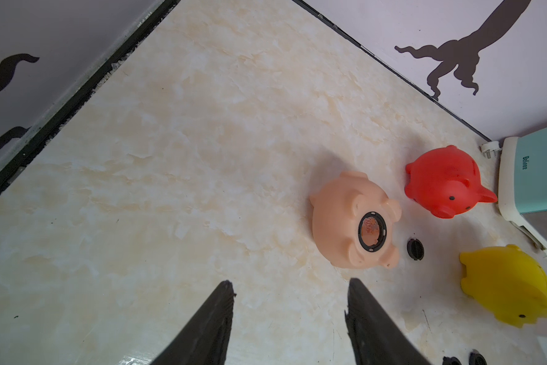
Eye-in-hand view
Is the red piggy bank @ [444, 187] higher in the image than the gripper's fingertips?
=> Yes.
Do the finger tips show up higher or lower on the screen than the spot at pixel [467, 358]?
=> Higher.
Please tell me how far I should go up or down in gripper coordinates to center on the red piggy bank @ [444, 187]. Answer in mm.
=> 81 millimetres down.
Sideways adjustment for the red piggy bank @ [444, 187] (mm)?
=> 256 millimetres to the right.
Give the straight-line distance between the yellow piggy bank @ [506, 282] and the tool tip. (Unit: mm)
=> 444 millimetres.
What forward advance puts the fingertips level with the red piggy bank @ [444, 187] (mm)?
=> 231 millimetres.
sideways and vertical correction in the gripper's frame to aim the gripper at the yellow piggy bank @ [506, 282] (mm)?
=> 355 millimetres to the right / 210 millimetres down.
